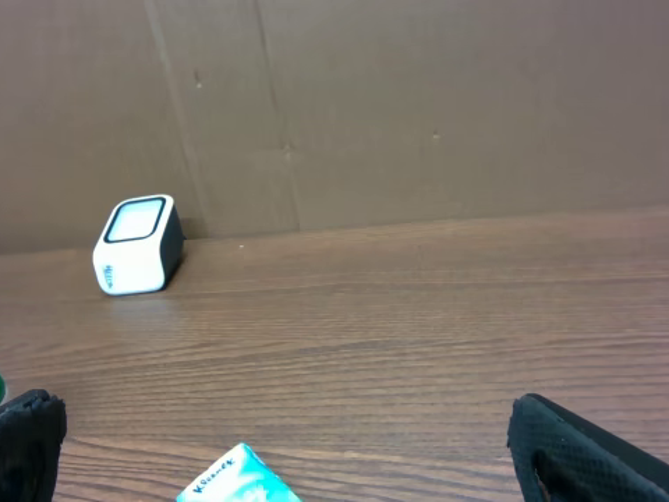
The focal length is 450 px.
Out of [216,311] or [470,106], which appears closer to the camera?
[216,311]

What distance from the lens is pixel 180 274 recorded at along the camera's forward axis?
587 millimetres

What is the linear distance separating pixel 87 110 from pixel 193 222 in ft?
0.725

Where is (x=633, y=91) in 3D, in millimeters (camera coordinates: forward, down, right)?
(524, -177, 329)

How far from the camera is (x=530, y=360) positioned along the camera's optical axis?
14.39 inches

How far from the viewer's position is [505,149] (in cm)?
57.2

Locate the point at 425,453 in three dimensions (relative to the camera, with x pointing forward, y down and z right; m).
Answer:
(0.300, 0.132, 0.059)

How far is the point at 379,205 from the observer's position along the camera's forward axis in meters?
0.628

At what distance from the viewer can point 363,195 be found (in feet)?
2.050

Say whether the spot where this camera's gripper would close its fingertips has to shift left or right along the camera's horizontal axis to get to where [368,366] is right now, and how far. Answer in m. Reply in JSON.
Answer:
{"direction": "right", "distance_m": 0.036}

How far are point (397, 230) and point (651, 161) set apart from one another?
0.301 meters

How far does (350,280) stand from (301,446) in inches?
8.91

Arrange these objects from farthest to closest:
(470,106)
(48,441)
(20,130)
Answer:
(20,130) → (470,106) → (48,441)

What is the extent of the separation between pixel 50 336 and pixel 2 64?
1.386 ft

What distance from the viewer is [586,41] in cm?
50.8

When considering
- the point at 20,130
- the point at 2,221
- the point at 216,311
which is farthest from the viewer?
the point at 2,221

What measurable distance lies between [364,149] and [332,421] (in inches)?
14.56

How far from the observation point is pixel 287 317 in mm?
461

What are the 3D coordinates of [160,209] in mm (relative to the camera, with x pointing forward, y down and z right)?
(581, -55, -230)

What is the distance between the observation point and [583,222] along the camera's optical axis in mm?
562

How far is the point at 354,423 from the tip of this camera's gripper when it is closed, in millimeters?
253

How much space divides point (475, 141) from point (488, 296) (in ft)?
0.715

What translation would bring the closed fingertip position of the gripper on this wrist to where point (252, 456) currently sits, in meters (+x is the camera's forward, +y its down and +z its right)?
(0.180, 0.092, -0.042)

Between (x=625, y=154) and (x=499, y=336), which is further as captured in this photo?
(x=625, y=154)

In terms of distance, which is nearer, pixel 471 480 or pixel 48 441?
pixel 48 441

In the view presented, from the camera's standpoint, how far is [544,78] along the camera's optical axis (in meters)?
0.531

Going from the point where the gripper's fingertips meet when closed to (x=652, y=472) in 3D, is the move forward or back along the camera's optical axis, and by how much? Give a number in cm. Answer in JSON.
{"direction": "back", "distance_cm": 3.0}
